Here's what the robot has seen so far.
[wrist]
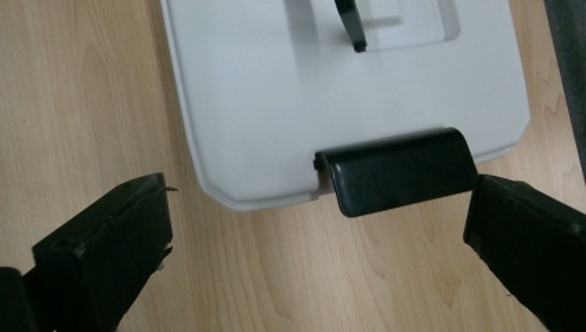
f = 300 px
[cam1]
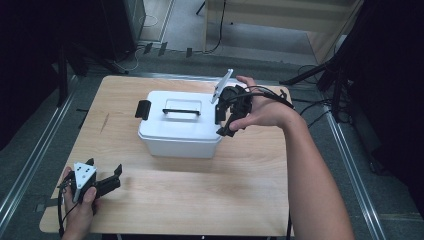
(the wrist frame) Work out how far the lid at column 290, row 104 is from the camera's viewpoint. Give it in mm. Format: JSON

{"result_mm": 138}

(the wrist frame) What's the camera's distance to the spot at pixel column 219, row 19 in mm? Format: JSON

{"result_mm": 137}

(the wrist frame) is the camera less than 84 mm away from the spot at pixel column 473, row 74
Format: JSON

{"result": false}

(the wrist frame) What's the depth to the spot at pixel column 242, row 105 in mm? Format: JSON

{"result_mm": 136}

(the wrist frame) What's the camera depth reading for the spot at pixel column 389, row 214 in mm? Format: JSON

{"result_mm": 295}

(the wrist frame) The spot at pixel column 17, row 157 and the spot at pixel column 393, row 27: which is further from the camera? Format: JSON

{"result": "spot at pixel column 17, row 157"}

